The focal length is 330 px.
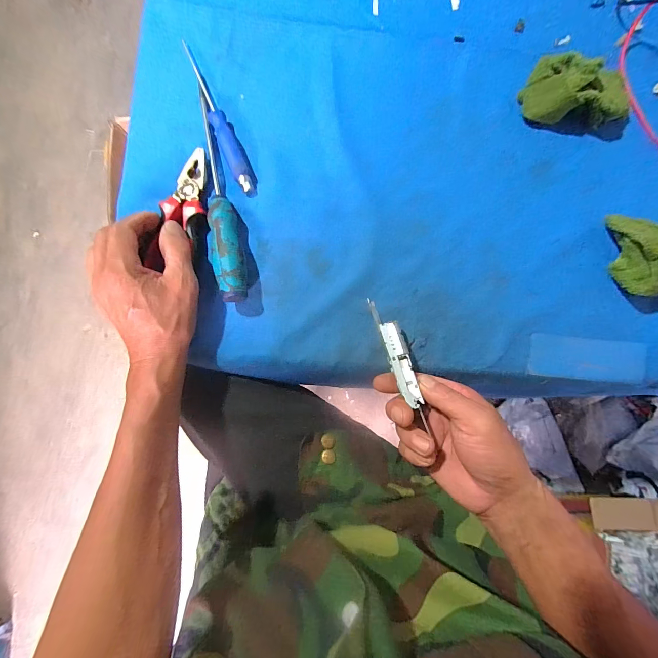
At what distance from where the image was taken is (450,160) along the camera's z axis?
1.139ft

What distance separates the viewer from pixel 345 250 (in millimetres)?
342

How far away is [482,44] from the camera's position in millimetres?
360

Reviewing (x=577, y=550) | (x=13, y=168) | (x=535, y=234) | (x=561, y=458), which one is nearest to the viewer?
(x=577, y=550)

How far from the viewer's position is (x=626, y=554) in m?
0.71

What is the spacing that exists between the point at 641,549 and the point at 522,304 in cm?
77.6

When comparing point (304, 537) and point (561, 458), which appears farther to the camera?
point (561, 458)

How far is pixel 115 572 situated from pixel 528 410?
0.96 metres

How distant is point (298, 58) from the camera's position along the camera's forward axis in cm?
36.6

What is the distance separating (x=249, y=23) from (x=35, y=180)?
3.419 ft

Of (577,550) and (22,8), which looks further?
(22,8)

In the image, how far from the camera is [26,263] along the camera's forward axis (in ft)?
3.25

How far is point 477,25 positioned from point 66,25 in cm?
137.4

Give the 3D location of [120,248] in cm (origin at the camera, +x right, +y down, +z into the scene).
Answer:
(-17.9, -6.9, 28.3)

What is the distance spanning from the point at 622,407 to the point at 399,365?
0.83 metres

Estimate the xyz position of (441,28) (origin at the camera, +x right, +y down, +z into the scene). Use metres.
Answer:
(0.124, -0.333, 0.365)

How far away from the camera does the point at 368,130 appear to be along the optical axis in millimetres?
351

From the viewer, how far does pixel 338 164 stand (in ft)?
1.15

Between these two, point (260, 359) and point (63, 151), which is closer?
point (260, 359)

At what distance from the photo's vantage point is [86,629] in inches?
8.47

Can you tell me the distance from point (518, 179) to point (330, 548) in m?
0.41

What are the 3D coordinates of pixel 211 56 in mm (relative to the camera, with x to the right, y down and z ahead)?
(-130, -301, 363)

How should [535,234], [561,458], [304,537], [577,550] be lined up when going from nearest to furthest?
[577,550] → [304,537] → [535,234] → [561,458]
